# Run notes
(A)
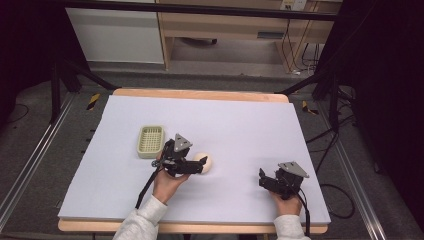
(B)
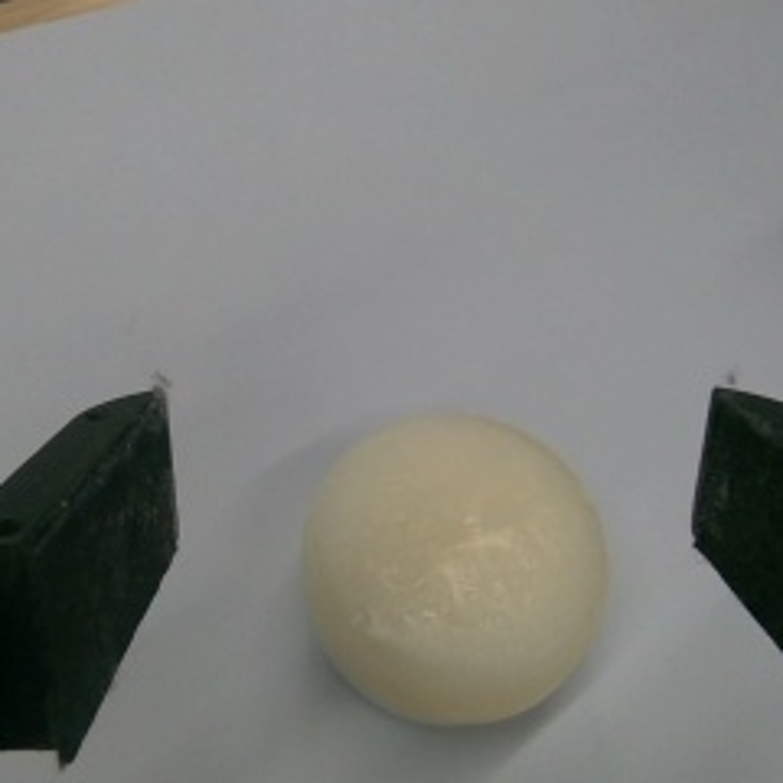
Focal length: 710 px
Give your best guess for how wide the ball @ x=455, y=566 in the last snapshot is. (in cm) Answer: 6.3 centimeters
